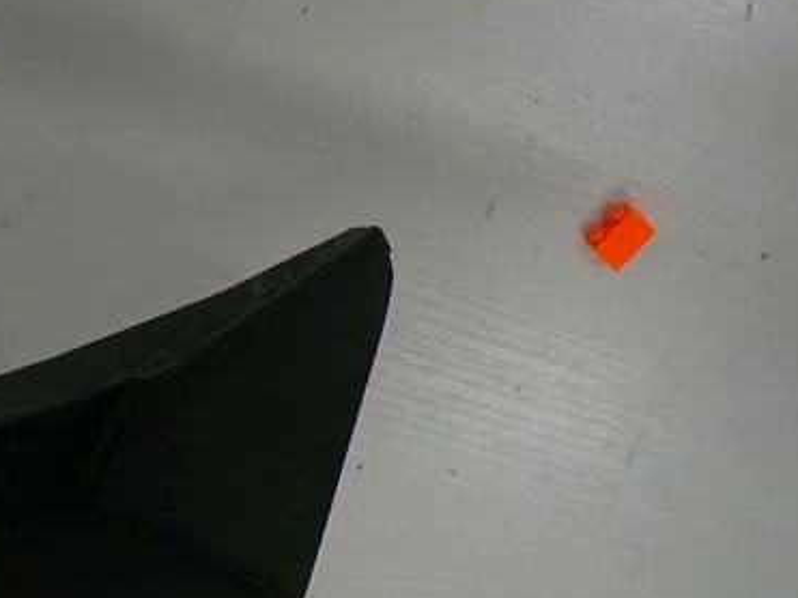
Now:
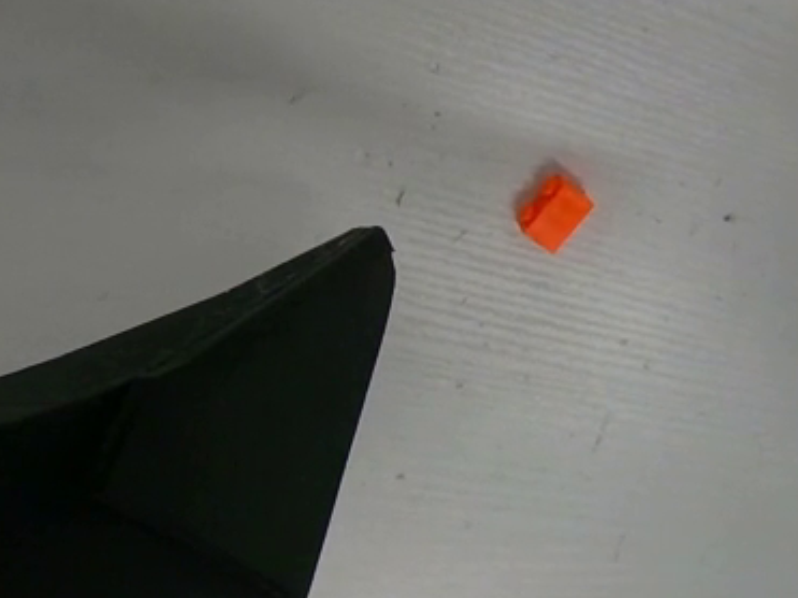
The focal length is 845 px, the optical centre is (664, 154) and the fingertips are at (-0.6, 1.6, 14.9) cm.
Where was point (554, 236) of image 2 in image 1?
[618, 257]
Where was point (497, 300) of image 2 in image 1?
[560, 312]
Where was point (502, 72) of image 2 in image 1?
[589, 107]
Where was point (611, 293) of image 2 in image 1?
[660, 315]
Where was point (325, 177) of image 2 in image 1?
[427, 187]
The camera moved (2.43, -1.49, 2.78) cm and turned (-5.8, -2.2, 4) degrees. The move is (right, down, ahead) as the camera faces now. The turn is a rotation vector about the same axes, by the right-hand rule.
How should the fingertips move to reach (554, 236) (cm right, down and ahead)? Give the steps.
Same point in image 1: (618, 257)
Lens distortion: small
With the camera's turn undone = (618, 257) rotated by (5.8, 2.2, -4) degrees = (655, 173)
Shift in x = 655 − 554 = 101 px
Pixels from centre = 655 − 664 = -9 px
Depth = (focal length × move right − pixels from centre × move ahead) / shift = (845 × 2.43 − (-9) × 2.78) / 101 = (2053.35 − (-25.02)) / 101 = 2078.37 / 101 = 20.6 cm
Right of the camera = (x − centre x) × depth / focal length = (554 − 664) × 20.6 / 845 = -2.7 cm
Down from the camera = (y − centre y) × depth / focal length = (236 − 154) × 20.6 / 845 = 2.0 cm
Offset = (right, down, depth) − fingertips = (-2.7, 2.0, 20.6) − (-0.6, 1.6, 14.9) = (-2.1, 0.4, 5.7) cm
Is that point where the fingertips would close? no
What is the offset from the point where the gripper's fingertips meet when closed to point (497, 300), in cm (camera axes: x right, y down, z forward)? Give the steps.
Same point in image 1: (560, 312)
Lens distortion: small
With the camera's turn undone = (560, 312) rotated by (5.8, 2.2, -4) degrees = (602, 230)
Shift in x = 602 − 497 = 105 px
Pixels from centre = 602 − 664 = -62 px
Depth = (focal length × move right − pixels from centre × move ahead) / shift = (845 × 2.43 − (-62) × 2.78) / 105 = (2053.35 − (-172.36)) / 105 = 2225.71 / 105 = 21.2 cm
Right of the camera = (x − centre x) × depth / focal length = (497 − 664) × 21.2 / 845 = -4.2 cm
Down from the camera = (y − centre y) × depth / focal length = (300 − 154) × 21.2 / 845 = 3.7 cm
Offset = (right, down, depth) − fingertips = (-4.2, 3.7, 21.2) − (-0.6, 1.6, 14.9) = (-3.6, 2.1, 6.3) cm
Is that point where the fingertips would close? no
